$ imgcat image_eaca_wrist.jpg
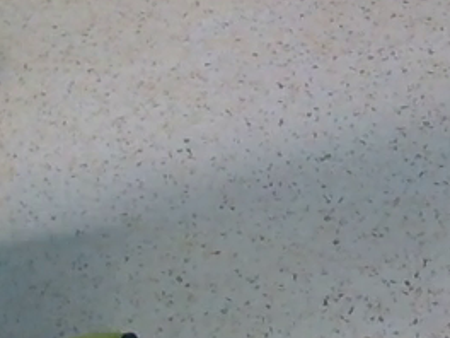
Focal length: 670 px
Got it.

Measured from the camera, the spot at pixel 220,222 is 44.2 centimeters away.
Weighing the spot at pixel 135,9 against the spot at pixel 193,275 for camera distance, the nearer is the spot at pixel 193,275.
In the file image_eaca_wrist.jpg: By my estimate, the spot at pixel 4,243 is 51.0 centimeters from the camera.
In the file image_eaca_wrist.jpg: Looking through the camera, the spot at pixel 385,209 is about 39.7 centimeters away.
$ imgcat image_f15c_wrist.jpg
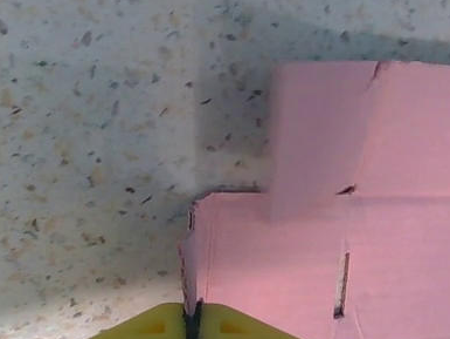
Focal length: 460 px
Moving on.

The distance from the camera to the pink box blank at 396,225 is 14.5 centimeters.
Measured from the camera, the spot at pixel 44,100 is 10.4 centimeters away.
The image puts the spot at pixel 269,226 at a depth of 13.0 centimeters.
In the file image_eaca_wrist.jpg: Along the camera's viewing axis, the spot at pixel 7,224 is 51.8 centimeters out.
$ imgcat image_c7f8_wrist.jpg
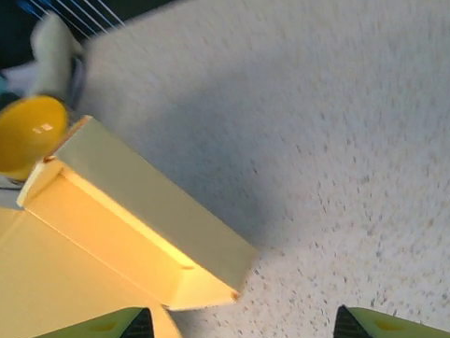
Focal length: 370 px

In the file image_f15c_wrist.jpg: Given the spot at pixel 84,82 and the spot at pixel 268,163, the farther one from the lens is the spot at pixel 268,163.
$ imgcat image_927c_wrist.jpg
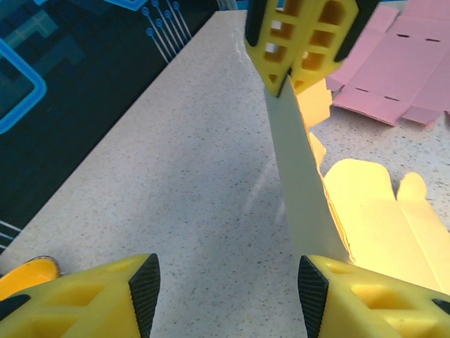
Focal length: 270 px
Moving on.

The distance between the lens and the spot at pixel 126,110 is 64.4 centimeters.
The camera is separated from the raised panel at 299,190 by 12.5 centimeters.
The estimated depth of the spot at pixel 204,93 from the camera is 57.6 centimeters.
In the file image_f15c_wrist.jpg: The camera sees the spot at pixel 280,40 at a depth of 12.3 centimeters.
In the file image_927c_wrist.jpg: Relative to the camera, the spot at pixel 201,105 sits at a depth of 55.6 centimeters.
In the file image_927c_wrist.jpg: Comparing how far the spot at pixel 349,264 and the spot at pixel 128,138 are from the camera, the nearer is the spot at pixel 349,264.
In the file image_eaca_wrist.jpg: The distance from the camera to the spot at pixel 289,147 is 45.0 centimeters.
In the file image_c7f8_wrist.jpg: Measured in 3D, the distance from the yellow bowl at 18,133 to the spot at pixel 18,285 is 28.7 centimeters.
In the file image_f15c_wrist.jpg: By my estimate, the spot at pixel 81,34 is 10.5 centimeters from the camera.
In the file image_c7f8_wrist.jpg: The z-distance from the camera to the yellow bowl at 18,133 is 47.2 centimeters.
